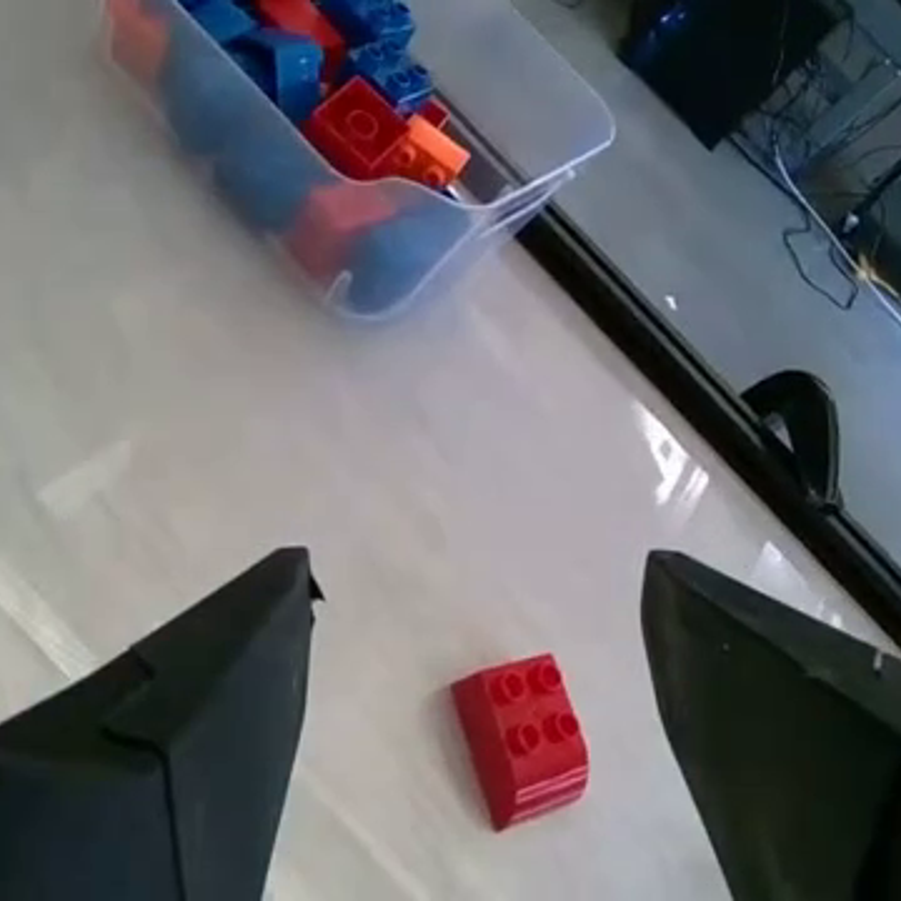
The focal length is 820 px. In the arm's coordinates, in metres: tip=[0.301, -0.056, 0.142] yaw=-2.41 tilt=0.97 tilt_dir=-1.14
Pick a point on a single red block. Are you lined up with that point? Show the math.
Single red block: pixel (514, 737)
Where the gripper would land if lowered straight down: (223, 775)
Error right in the picture ≈ 0.088 m
Error up in the picture ≈ 0.015 m
Picture right, in the arm's axes = (cos(yaw), sin(yaw)) = (cos(-2.41), sin(-2.41)) = (-0.744, -0.668)
Picture up, in the arm's axes = (-sin(yaw), cos(yaw)) = (0.668, -0.744)
Move = error right × picture right + error up × picture up = 0.088 × (-0.744, -0.668) + 0.015 × (0.668, -0.744) = (-0.055, -0.070) m
New position = tip + move = (0.301, -0.056) + (-0.055, -0.070) = (0.246, -0.126) m
Length of the move = √((-0.055)² + (-0.070)²) = 0.089 m
Lined up (within 0.02 m)? 0.089 ≥ 0.02, so no
